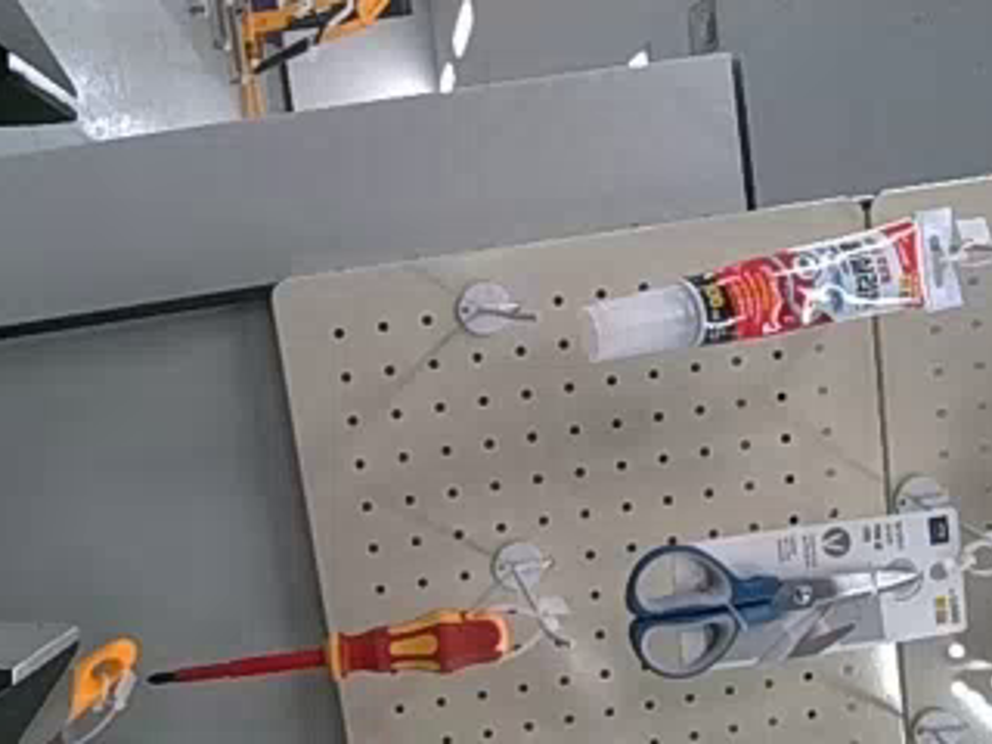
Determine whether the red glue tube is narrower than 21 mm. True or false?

false

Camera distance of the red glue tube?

341 mm

